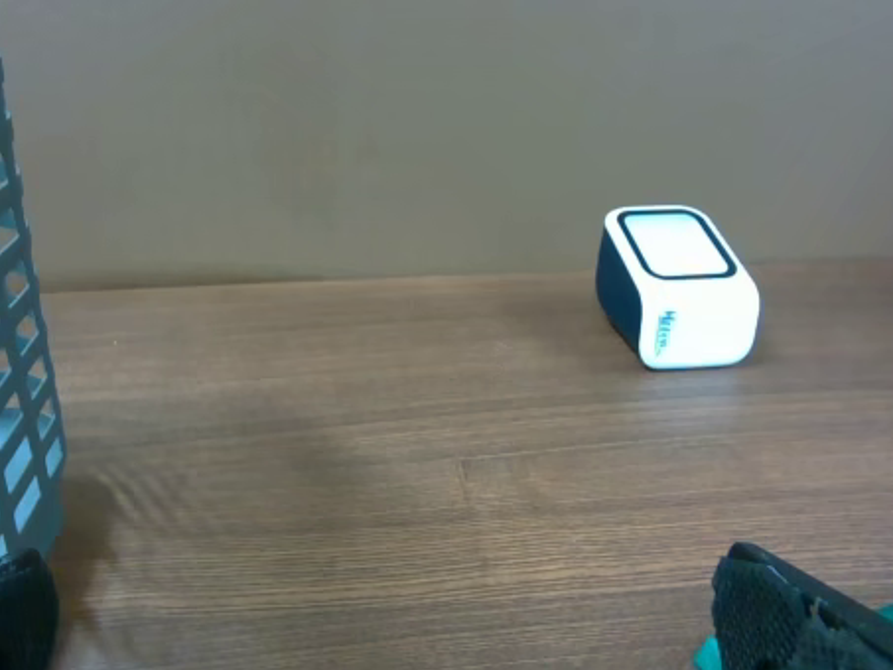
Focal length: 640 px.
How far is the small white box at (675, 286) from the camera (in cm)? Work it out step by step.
True size: about 12.0 cm
Edge pixels: (596, 286), (755, 286)
Size in pixels = 755 - 596 = 159 px
Distance = focal length * true size / size in pixels = 640 * 12.0 / 159 = 48.3 cm
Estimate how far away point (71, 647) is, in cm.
27.9
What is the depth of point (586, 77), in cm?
55.5
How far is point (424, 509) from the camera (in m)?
0.352
